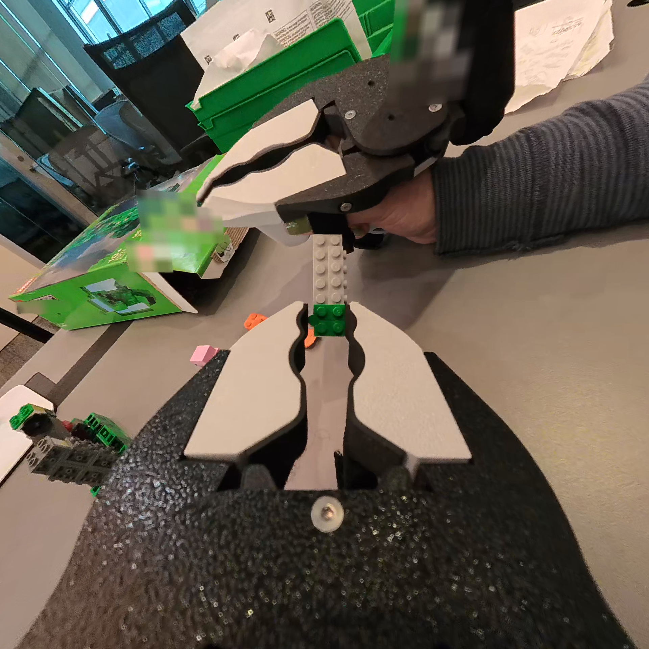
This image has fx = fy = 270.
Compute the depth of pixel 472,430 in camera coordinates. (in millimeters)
69 millimeters

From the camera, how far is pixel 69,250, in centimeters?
38.0 centimeters

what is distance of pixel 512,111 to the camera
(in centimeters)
27.8 centimeters

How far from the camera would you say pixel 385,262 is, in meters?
0.228 meters

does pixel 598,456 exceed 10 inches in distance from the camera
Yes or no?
No

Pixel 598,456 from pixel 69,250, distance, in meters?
0.562 meters

